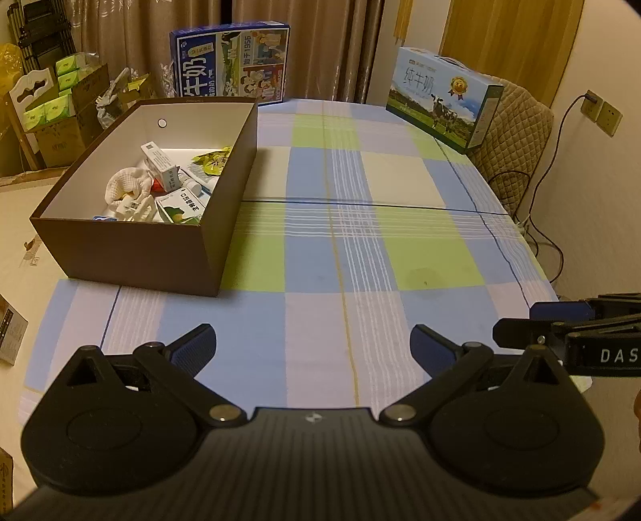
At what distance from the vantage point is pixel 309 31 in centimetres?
126.8

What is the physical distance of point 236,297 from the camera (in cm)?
34.0

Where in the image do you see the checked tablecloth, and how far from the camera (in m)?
(360, 240), 0.426 m

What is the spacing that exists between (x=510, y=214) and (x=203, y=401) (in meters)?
1.239

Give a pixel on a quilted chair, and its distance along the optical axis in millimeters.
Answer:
(517, 132), 764 millimeters

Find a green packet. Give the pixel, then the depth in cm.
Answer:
(212,160), 48.6 cm

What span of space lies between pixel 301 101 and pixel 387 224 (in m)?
0.498

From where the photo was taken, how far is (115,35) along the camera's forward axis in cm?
106.7

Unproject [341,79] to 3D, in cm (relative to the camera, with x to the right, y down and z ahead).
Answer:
(15.1, -94.0, 141.1)

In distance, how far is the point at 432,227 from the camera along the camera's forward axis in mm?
462

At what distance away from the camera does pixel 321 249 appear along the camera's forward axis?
1.329ft

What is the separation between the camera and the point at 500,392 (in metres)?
0.058

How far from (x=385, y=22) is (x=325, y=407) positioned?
1.537m

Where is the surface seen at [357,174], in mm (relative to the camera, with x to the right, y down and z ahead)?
(83, -145, 534)

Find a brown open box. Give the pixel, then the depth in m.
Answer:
(132, 248), 0.271 m

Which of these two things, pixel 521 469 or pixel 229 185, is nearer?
pixel 521 469

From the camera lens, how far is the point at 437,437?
1.92 inches

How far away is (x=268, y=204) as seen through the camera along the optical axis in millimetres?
459

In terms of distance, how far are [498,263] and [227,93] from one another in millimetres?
682

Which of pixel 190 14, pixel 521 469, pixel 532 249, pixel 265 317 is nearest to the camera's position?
pixel 521 469

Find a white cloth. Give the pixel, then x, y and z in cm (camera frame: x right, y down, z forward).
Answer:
(124, 182), at (-28.9, -10.8, 38.3)

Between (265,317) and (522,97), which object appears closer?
(265,317)
